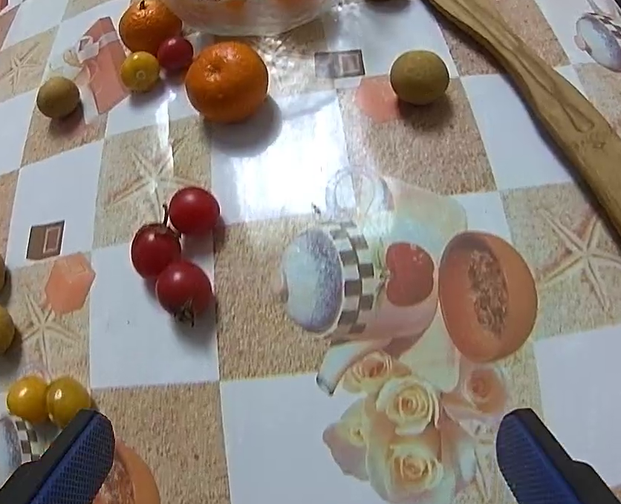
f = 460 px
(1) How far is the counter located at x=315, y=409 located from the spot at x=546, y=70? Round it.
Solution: They're about 19 cm apart.
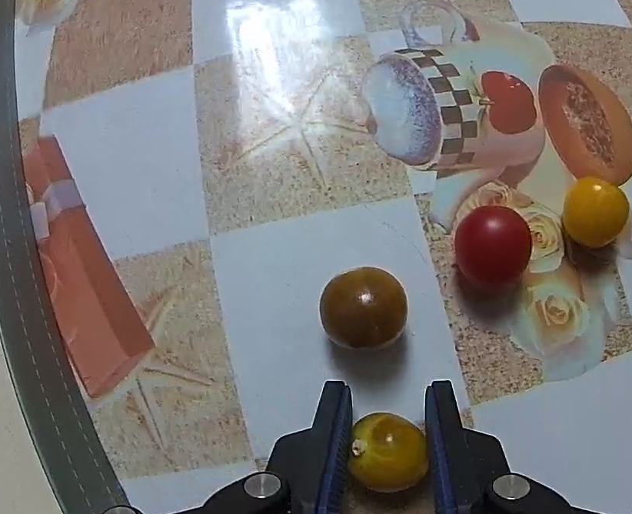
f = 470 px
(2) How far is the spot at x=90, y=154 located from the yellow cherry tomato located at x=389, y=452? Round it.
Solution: They're about 13 cm apart.
